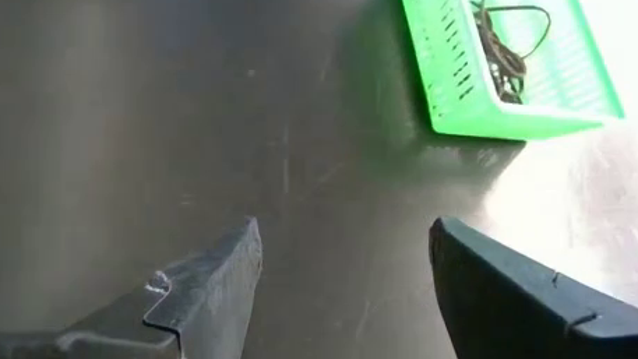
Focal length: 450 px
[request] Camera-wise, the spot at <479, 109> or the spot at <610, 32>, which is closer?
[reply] The spot at <479, 109>
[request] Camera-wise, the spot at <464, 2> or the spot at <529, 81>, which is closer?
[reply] The spot at <464, 2>
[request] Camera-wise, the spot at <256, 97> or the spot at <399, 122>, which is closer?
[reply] The spot at <256, 97>
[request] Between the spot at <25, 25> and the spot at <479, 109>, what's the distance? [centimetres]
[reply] Around 21.4 cm
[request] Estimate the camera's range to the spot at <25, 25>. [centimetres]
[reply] Around 18.8 cm
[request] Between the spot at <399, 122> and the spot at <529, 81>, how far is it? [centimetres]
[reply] Around 11.3 cm
